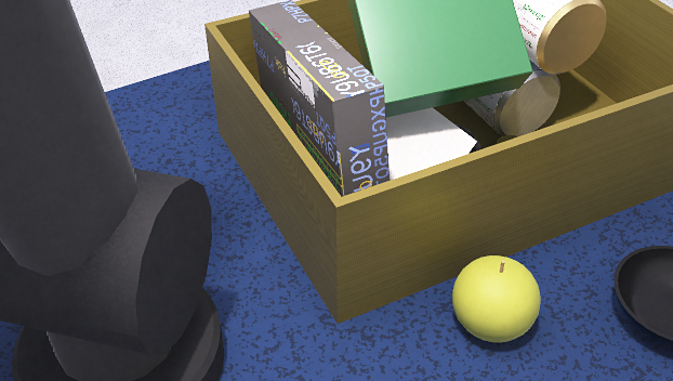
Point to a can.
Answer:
[553,14]

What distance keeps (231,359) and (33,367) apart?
0.436 ft

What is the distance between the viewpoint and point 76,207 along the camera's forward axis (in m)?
0.40

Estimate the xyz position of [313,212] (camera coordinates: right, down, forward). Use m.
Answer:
(-0.017, 0.016, 0.561)

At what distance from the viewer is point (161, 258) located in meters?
0.45

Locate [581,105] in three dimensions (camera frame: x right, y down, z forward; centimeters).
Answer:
(24.5, -8.5, 78.8)

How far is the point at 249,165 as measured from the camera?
2.267 feet

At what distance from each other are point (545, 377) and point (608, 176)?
0.18 metres

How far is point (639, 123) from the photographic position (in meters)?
0.61

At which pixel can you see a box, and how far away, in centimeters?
[322,96], 54.2 centimeters

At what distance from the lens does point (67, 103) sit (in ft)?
1.17

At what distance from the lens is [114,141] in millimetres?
406

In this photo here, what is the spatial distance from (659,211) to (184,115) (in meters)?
0.45

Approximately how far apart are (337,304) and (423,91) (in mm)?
174

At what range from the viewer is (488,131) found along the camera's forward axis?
758 mm

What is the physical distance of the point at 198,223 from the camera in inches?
19.44
